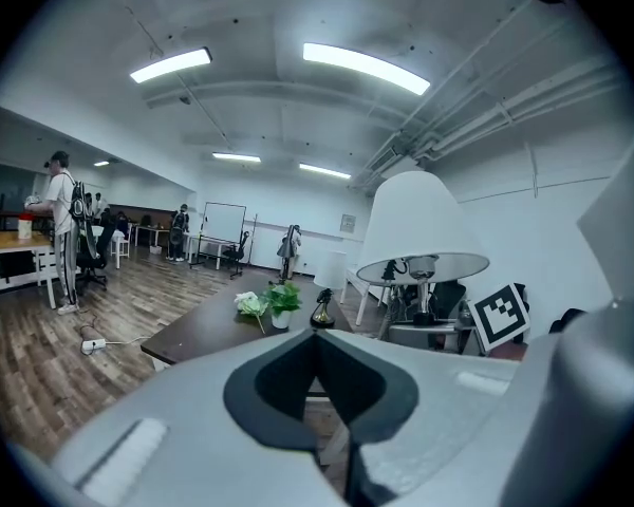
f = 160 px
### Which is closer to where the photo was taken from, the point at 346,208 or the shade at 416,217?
shade at 416,217

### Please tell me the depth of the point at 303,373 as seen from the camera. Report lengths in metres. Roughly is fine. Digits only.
0.09

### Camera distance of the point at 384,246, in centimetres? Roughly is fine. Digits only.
20

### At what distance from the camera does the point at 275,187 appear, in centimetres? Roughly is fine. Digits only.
432

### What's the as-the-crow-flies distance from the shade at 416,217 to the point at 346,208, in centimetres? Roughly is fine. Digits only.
466

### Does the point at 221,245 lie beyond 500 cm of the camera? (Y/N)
N

